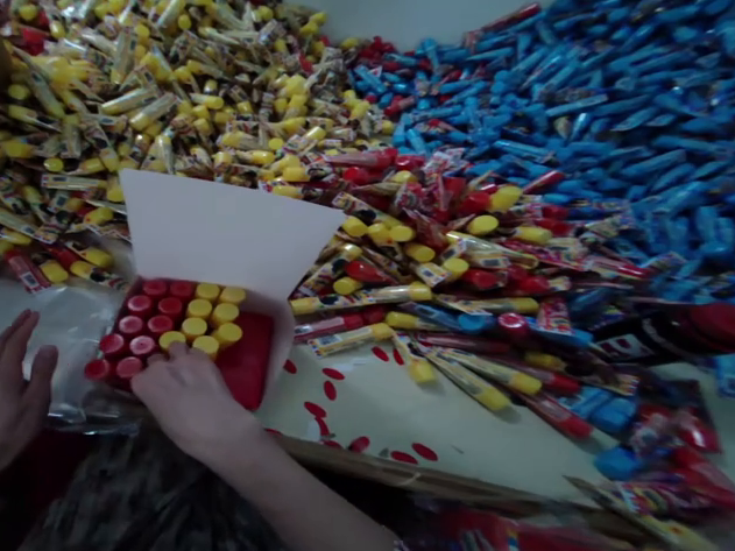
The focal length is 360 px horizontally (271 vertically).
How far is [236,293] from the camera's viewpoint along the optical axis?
39.5cm

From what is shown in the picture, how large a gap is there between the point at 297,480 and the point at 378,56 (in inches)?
46.67

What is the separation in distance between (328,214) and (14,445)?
13.60 inches

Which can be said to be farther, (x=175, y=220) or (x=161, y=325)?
(x=161, y=325)

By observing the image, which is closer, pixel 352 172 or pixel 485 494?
pixel 485 494

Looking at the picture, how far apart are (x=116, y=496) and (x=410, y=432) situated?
0.35m

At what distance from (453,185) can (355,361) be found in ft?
1.25

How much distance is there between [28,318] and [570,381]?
2.107 ft

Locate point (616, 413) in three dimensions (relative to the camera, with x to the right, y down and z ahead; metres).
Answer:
(0.279, 0.221, 0.609)

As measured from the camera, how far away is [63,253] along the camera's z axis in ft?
1.34

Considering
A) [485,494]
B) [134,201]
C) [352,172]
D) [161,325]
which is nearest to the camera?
[134,201]

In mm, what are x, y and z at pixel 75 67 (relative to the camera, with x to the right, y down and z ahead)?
(-481, -488, 482)

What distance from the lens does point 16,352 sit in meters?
0.24

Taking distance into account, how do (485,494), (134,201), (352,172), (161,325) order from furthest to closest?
(352,172)
(485,494)
(161,325)
(134,201)

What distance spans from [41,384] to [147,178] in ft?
0.84

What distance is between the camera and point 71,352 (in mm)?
330

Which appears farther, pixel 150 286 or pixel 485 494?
pixel 485 494

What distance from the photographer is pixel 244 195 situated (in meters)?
0.24

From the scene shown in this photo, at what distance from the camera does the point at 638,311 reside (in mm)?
697

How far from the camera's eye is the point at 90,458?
15.07 inches

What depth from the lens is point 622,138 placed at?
95.3 cm

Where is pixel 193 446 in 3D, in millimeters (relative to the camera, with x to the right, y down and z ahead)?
(-118, 163, 242)

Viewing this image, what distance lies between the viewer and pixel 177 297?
0.37 m
